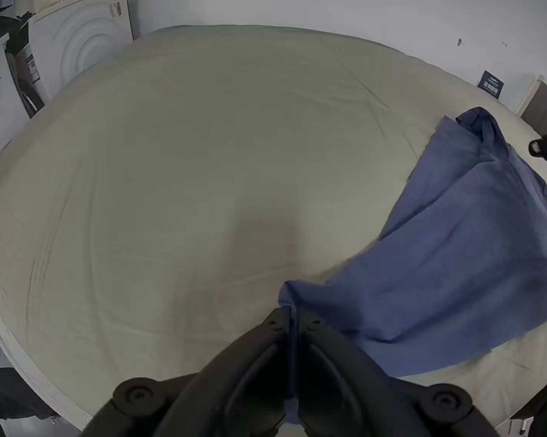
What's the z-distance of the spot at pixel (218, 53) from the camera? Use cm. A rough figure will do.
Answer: 38 centimetres
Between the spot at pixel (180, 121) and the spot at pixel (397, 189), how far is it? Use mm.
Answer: 246 millimetres
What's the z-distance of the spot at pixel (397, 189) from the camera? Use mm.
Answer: 179 millimetres
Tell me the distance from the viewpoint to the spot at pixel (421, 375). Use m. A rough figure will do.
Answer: 0.12 metres
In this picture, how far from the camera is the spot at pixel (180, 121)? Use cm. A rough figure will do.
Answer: 23 centimetres
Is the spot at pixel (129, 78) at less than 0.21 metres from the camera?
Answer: no
